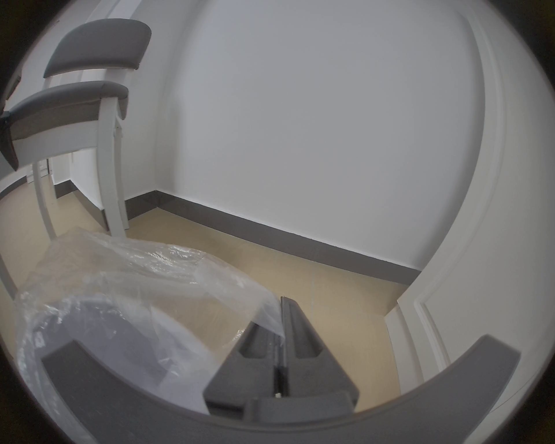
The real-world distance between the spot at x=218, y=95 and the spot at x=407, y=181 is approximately 70.4 cm.
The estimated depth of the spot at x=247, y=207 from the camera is 55.0 cm.
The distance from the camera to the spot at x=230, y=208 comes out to 56.7 cm.
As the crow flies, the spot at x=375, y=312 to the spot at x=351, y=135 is 56.8 cm.
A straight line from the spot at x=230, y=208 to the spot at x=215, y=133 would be 28.5 cm long.
